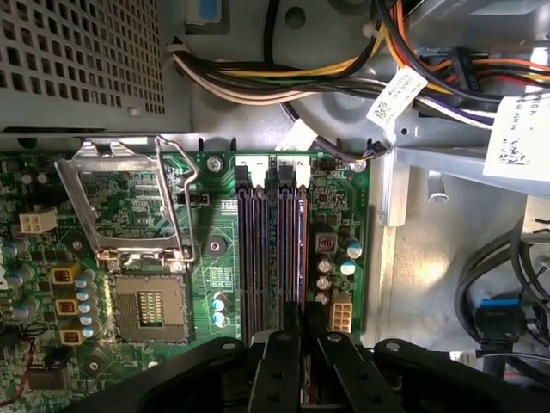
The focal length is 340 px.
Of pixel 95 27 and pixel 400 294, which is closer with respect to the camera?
pixel 95 27

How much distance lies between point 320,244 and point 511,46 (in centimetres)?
12.4

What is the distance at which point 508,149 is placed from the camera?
7.3 centimetres

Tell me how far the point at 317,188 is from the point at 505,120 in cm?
10.4

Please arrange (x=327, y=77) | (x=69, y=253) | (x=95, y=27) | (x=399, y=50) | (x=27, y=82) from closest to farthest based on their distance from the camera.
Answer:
(x=27, y=82) < (x=95, y=27) < (x=399, y=50) < (x=327, y=77) < (x=69, y=253)

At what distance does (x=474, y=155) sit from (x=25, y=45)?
0.118 metres

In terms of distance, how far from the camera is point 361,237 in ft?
0.590

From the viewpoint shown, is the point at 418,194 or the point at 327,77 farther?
the point at 418,194

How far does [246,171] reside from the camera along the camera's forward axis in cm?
15.4

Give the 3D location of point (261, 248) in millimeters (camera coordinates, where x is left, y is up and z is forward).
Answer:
(7, -19, 173)

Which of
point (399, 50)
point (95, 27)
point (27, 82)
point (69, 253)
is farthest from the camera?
point (69, 253)

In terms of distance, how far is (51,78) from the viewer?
0.226 feet

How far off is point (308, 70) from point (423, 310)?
0.154 meters

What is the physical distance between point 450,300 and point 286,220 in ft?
0.388

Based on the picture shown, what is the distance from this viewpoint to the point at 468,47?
0.487 feet

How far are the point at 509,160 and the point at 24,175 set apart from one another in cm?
19.3

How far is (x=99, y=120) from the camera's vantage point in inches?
3.43

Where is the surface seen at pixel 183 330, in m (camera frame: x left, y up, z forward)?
(0.052, -0.069, 0.192)

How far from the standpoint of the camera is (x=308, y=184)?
6.44 inches

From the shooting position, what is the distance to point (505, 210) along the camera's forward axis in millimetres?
192

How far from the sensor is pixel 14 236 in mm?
178

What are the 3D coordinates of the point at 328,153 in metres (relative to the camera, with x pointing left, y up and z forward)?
(-0.027, 0.028, 0.170)

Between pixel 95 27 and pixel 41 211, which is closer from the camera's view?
pixel 95 27
